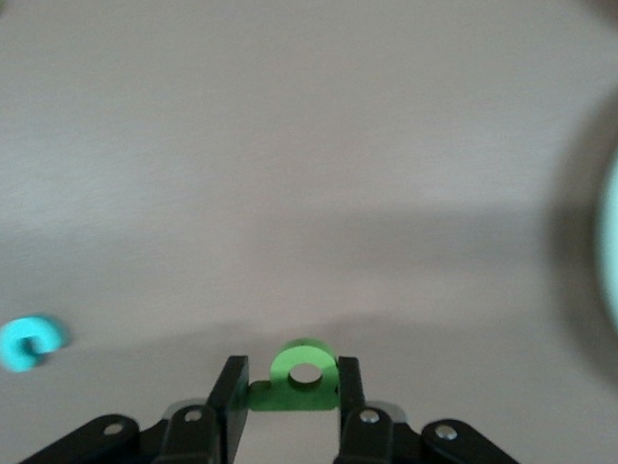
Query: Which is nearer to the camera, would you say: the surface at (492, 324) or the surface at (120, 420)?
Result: It looks like the surface at (120, 420) is nearer.
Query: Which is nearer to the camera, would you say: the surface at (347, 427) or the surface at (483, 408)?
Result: It looks like the surface at (347, 427) is nearer.
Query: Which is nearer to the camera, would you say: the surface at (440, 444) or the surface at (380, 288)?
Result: It looks like the surface at (440, 444) is nearer.
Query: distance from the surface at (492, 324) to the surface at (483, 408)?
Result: Estimated: 4.3cm.
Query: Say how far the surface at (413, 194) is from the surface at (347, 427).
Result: Roughly 12.5cm.
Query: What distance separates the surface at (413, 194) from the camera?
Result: Maybe 21.1cm.
